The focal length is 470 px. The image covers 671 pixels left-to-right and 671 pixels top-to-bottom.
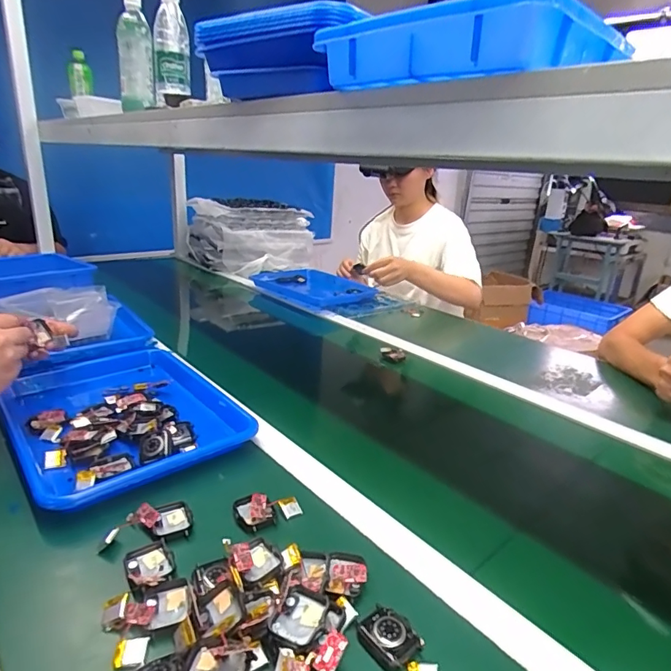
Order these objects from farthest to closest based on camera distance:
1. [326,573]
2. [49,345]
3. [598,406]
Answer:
1. [598,406]
2. [49,345]
3. [326,573]

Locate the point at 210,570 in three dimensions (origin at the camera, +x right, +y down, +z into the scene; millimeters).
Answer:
(-109, 205, 405)

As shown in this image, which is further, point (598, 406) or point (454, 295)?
point (454, 295)

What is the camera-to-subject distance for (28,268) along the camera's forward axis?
1092 mm

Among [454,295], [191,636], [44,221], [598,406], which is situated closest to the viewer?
[191,636]

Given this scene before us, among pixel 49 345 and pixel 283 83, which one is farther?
pixel 49 345

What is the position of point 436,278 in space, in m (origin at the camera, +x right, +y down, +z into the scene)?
(0.256, -0.144, 1.184)

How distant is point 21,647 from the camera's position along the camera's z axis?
1.168 ft

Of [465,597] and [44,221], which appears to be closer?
[465,597]

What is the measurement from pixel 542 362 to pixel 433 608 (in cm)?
84.3

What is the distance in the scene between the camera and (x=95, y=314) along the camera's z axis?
83.6 cm

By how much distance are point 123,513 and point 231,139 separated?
0.456 metres

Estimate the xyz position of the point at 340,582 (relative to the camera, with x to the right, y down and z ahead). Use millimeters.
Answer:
(4, 213, 402)

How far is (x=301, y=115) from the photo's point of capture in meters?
0.479

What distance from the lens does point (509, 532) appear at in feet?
1.587

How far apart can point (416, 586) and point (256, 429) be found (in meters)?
0.268

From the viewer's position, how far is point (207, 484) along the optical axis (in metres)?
0.519

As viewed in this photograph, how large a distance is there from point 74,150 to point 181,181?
0.339 meters

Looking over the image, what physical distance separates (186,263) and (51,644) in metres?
1.399

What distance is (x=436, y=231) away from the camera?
136.2cm

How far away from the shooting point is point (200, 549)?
0.433 meters

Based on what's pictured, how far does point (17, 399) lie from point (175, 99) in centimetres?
54.2

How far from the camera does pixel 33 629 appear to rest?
0.368 metres
